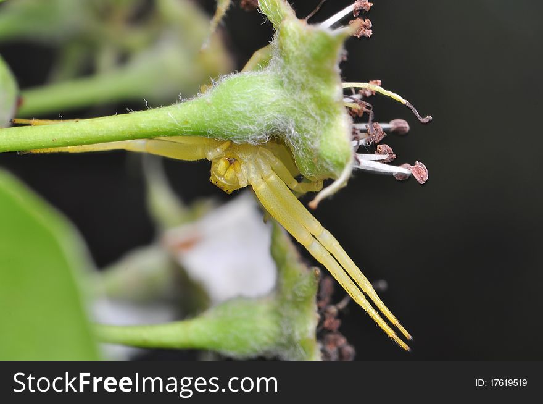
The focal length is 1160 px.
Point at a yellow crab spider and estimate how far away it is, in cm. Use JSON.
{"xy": [269, 195], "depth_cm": 5.6}
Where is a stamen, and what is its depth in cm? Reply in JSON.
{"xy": [389, 95], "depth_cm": 5.7}
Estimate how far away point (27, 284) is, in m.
0.049
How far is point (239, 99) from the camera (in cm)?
5.4
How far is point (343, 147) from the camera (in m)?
0.053
